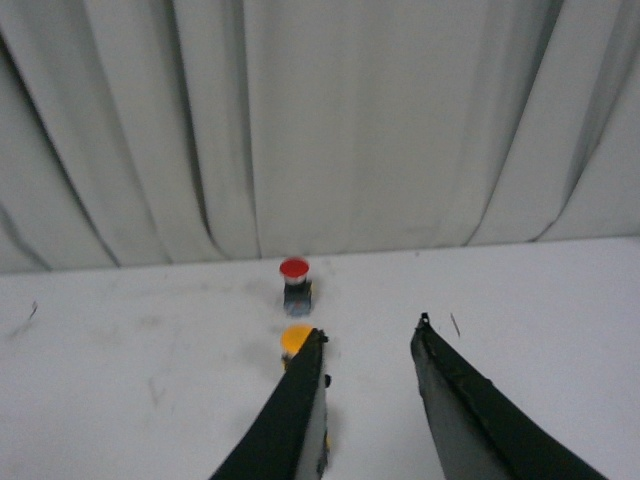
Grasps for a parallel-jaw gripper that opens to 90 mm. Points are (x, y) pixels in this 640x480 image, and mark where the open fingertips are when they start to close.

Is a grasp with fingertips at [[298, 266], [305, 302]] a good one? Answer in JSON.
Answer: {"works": true}

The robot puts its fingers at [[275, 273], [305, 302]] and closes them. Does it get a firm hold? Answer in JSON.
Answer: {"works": true}

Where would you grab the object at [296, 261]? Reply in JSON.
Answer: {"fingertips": [[274, 284], [316, 283]]}

